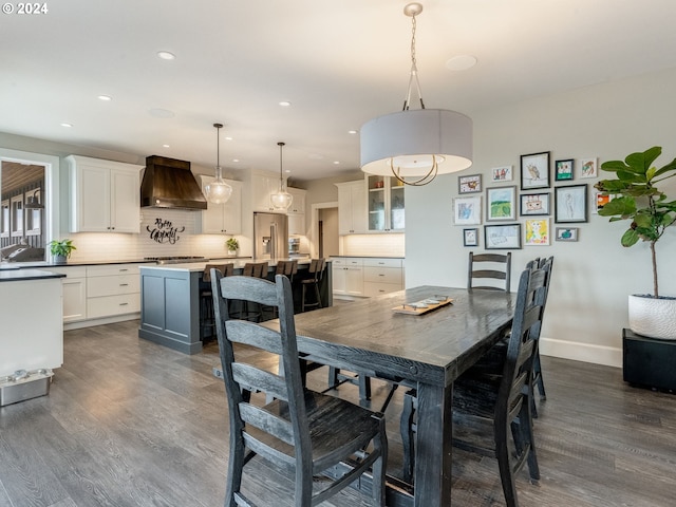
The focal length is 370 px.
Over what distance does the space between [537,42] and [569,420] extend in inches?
105

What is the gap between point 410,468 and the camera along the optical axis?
1.73 meters

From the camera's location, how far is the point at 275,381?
1.17 metres

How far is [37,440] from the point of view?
7.06ft

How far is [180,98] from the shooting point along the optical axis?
12.3 ft

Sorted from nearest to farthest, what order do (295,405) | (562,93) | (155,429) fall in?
(295,405) → (155,429) → (562,93)

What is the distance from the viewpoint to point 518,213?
383 centimetres

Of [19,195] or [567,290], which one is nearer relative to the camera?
[567,290]

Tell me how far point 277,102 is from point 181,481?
135 inches

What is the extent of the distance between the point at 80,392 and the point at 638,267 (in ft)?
15.7

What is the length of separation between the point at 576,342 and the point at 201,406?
344 centimetres

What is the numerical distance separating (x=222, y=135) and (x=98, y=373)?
10.7 feet

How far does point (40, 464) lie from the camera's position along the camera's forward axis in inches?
75.8

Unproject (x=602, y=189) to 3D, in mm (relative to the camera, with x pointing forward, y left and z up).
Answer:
(3021, -2186, 528)

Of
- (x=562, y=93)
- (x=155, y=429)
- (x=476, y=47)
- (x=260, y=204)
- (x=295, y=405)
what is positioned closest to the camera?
(x=295, y=405)

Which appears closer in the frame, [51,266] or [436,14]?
[436,14]

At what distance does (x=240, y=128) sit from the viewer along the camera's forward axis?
4.71 metres

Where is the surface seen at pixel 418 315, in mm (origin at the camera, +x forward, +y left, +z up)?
(2045, -452, -346)

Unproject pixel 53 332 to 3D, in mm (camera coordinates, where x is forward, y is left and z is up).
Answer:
(3021, 2352, -650)

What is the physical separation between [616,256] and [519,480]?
2.52m

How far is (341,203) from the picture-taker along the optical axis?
753 centimetres

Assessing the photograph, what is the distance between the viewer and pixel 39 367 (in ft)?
9.67

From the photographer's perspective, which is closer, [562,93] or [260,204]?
[562,93]
